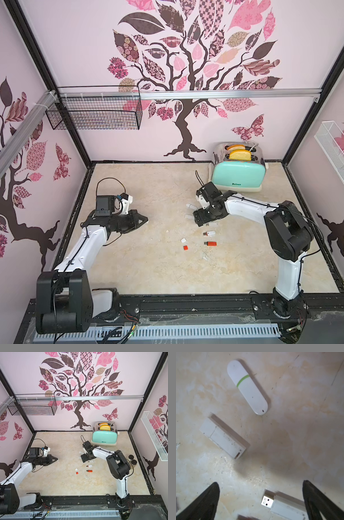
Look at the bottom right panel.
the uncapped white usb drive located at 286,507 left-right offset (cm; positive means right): +3.0
